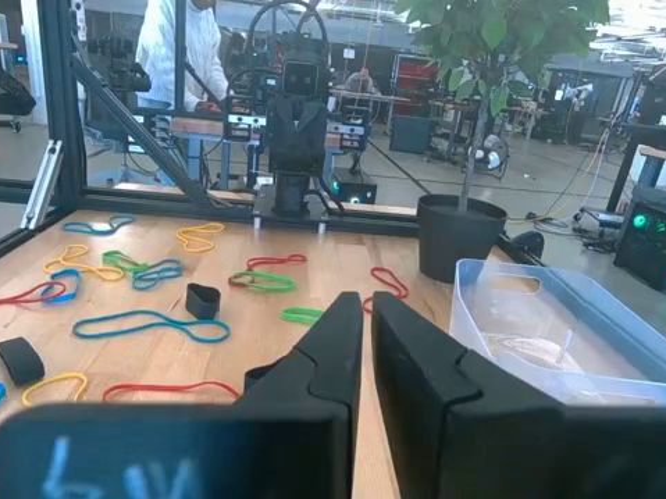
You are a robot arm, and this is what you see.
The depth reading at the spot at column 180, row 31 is 187.4 centimetres.
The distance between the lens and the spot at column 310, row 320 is 48.1 centimetres.
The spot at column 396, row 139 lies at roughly 433.3 centimetres from the camera.
